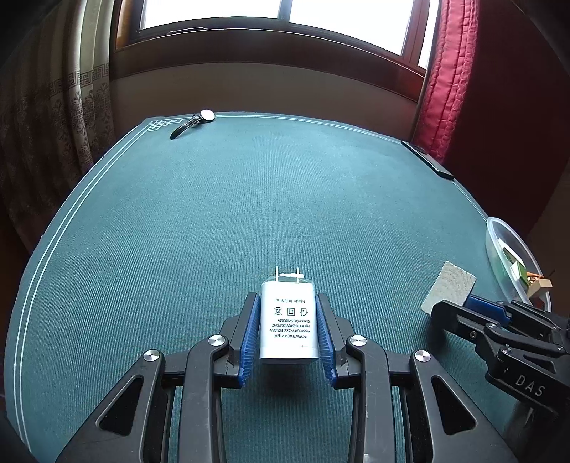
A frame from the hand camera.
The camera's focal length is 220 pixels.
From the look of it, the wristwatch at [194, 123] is 343mm from the camera.
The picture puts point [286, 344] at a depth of 95mm.
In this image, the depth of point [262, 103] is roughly 553mm.
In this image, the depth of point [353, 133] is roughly 433mm.
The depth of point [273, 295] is 110mm.
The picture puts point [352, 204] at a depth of 235mm.
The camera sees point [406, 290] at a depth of 167mm.
